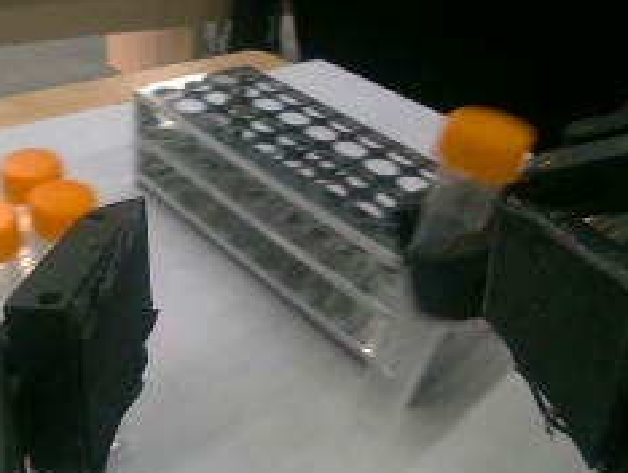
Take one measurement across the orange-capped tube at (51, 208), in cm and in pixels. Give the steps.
Real size ~ 1.9 cm
Opposite edges: (33, 225), (79, 184)
Size in pixels = sqrt((79 - 33)**2 + (225 - 184)**2) = 62 px
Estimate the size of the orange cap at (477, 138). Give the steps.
Real size ~ 1.9 cm
Opposite edges: (447, 125), (523, 159)
Size in pixels = sqrt((523 - 447)**2 + (159 - 125)**2) = 83 px
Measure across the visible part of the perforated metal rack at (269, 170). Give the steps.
Real size ~ 11.6 cm
Opposite edges: (232, 254), (342, 114)
Size in pixels = sqrt((342 - 232)**2 + (254 - 114)**2) = 178 px
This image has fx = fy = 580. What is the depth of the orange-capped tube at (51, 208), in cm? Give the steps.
Depth = focal length * real size / size in pixels = 580 * 1.9 / 62 = 17.8 cm
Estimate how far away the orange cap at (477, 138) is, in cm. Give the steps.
Depth = focal length * real size / size in pixels = 580 * 1.9 / 83 = 13.3 cm
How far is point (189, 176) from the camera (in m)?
0.362
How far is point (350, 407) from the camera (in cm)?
28.1
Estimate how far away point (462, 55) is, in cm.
121.6
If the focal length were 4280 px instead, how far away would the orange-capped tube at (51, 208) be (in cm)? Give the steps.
Depth = focal length * real size / size in pixels = 4280 * 1.9 / 62 = 131.2 cm
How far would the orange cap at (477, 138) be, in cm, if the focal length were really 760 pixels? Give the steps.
Depth = focal length * real size / size in pixels = 760 * 1.9 / 83 = 17.4 cm
